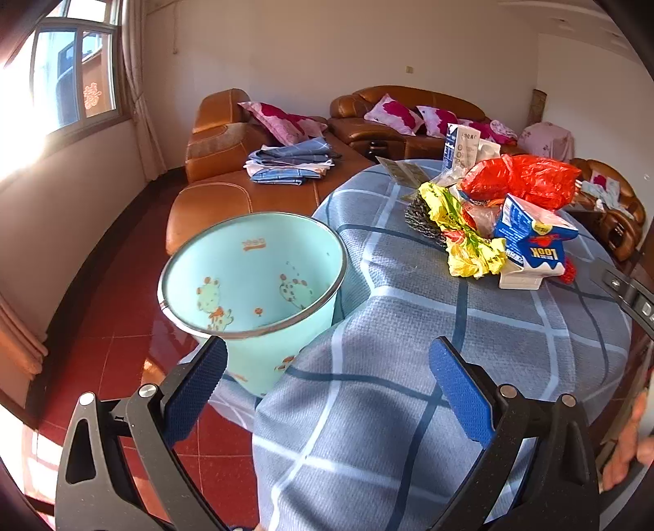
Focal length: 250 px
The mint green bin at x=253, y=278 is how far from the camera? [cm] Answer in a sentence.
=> The camera is separated from the mint green bin at x=253, y=278 by 41 centimeters.
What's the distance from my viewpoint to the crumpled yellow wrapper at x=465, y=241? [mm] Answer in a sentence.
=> Relative to the camera, the crumpled yellow wrapper at x=465, y=241 sits at a depth of 212 millimeters.
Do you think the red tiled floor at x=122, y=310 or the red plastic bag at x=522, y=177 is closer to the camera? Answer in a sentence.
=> Between the red tiled floor at x=122, y=310 and the red plastic bag at x=522, y=177, the one closer to the camera is the red plastic bag.
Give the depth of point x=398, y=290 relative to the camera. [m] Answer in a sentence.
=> The distance from the camera to point x=398, y=290 is 0.21 meters.
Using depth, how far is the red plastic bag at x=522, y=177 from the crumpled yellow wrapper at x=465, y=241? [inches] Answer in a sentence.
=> The direct distance between the red plastic bag at x=522, y=177 and the crumpled yellow wrapper at x=465, y=241 works out to 5 inches.
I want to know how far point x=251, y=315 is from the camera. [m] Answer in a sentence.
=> Seen from the camera, point x=251, y=315 lies at a depth of 0.45 meters.
